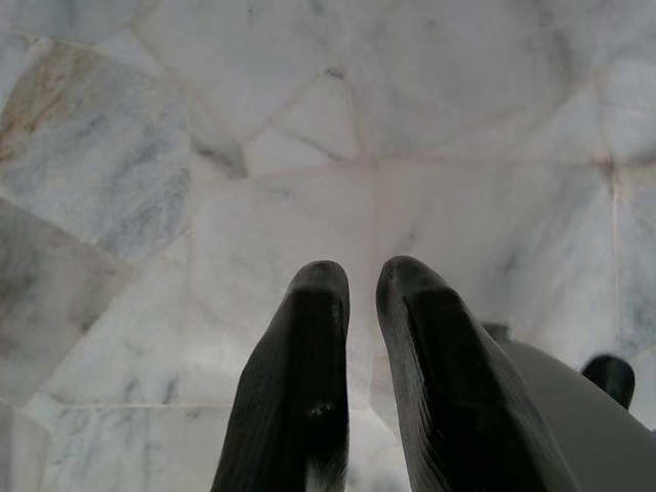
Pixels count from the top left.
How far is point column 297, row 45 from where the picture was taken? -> approx. 727 mm
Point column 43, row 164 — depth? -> approx. 766 mm
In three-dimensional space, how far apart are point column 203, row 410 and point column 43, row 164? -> approx. 542 mm
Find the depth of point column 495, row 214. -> approx. 666 mm
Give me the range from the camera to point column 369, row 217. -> approx. 690 mm
